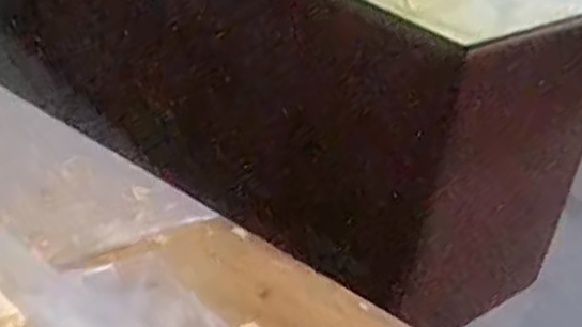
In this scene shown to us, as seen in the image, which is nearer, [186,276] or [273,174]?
[186,276]

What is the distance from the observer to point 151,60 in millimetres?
1765

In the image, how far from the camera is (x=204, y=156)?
70.83 inches

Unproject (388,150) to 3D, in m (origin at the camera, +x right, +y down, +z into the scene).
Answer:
(0.183, -0.025, 1.473)

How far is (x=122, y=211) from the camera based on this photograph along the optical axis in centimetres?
101.3

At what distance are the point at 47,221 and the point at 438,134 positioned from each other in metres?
0.69

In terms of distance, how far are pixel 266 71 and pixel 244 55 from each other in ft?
0.21

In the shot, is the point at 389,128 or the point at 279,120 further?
the point at 279,120

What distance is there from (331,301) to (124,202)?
310 mm

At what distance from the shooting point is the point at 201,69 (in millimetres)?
1679

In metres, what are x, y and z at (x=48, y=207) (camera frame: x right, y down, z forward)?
(-0.312, 0.057, 1.002)

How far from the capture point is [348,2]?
51.16 inches

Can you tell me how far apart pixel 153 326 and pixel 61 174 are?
344 millimetres

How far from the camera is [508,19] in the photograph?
1.60m

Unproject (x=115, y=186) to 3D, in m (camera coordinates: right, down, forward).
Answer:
(-0.239, 0.031, 1.059)

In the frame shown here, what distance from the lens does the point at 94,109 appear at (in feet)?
6.35

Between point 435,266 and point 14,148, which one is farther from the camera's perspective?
point 435,266

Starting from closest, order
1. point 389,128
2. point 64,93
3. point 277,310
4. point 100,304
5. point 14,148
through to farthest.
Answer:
point 100,304
point 277,310
point 14,148
point 389,128
point 64,93

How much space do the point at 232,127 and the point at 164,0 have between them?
30.9cm

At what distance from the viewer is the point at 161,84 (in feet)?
5.82

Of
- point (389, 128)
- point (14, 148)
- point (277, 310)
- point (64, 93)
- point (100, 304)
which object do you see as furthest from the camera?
point (64, 93)

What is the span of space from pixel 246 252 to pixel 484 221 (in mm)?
672

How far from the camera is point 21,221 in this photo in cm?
97.7
